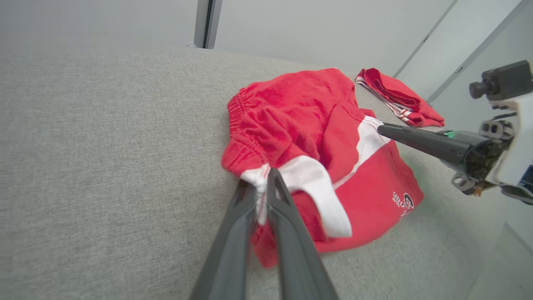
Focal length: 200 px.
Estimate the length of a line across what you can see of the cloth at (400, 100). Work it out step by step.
Actual size ≈ 20.1 cm
Endpoints: (362, 69), (431, 125)
Size in pixels = √((431 − 362)² + (125 − 69)²) = 89 px
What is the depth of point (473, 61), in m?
0.935
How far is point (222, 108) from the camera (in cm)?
23.1
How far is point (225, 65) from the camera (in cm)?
31.5
